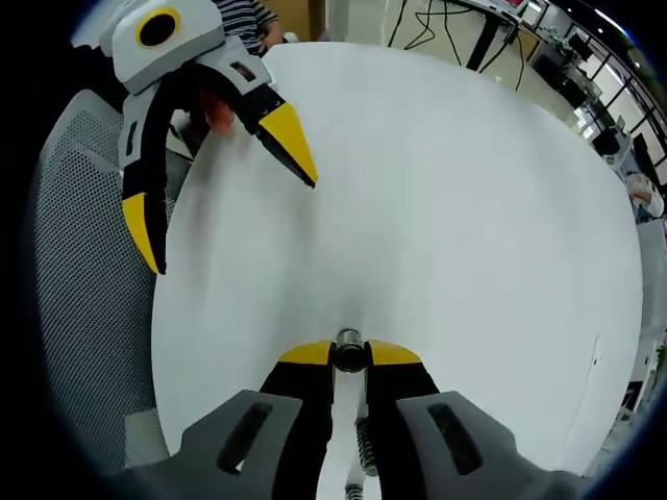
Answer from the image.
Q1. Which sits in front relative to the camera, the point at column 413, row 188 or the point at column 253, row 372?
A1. The point at column 253, row 372

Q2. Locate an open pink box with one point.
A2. This photo doesn't show any open pink box.

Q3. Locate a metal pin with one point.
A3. column 348, row 344

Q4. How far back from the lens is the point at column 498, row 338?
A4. 14.2cm

